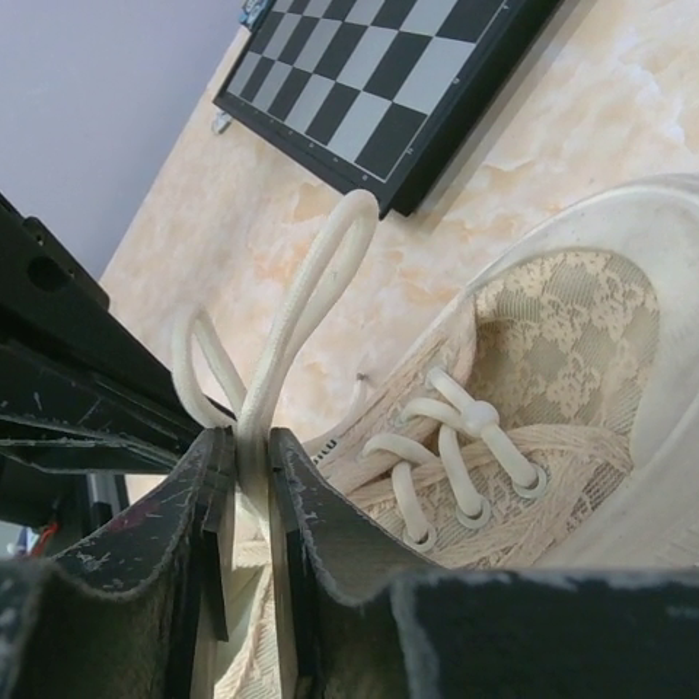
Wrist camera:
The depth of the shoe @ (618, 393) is 14.9 cm.
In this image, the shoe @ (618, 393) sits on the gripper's right.
